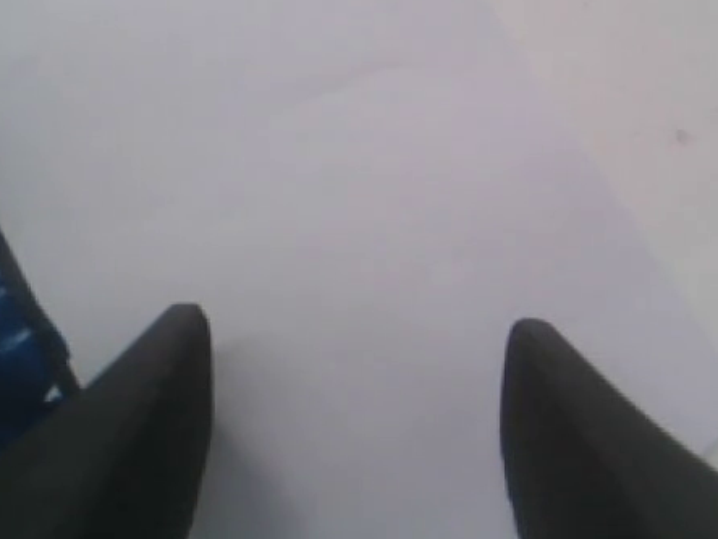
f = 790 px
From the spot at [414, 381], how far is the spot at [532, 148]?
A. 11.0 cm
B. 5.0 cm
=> B
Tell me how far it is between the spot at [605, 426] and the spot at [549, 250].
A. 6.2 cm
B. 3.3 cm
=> A
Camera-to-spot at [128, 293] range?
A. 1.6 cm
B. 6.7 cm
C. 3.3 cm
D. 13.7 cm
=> D
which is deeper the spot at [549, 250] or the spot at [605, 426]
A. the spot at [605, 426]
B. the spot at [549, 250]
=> B
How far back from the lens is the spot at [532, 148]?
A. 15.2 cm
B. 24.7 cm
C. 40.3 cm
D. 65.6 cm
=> A
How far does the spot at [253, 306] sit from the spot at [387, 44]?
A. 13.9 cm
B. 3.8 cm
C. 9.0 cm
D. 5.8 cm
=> D
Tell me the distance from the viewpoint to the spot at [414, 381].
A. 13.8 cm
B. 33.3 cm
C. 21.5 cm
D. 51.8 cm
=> A
